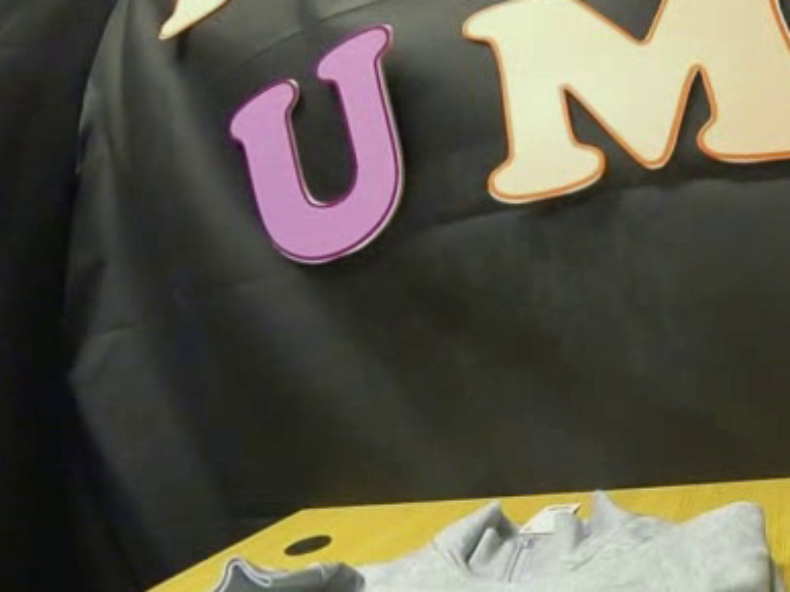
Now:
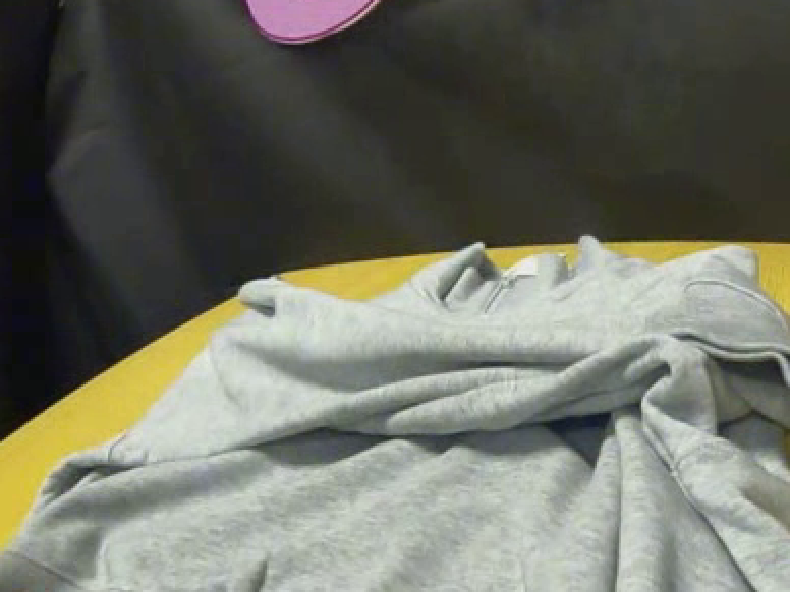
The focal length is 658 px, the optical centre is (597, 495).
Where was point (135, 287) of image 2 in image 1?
[159, 513]
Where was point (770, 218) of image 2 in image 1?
[772, 450]
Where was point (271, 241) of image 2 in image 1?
[294, 476]
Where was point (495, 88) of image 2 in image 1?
[505, 327]
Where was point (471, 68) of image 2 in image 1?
[480, 305]
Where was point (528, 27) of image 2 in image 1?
[532, 258]
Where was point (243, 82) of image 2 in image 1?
[260, 301]
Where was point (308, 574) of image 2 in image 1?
out of view
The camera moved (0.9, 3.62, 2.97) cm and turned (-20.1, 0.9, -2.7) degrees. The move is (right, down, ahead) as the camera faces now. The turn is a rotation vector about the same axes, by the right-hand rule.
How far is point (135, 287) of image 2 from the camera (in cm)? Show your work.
Match in image 1: (159, 513)
Lens distortion: too large to triangulate
Depth by eye ≈ 80.3 cm
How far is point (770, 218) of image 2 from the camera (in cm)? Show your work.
Match in image 1: (772, 450)
Lens distortion: too large to triangulate
Depth by eye ≈ 59.1 cm
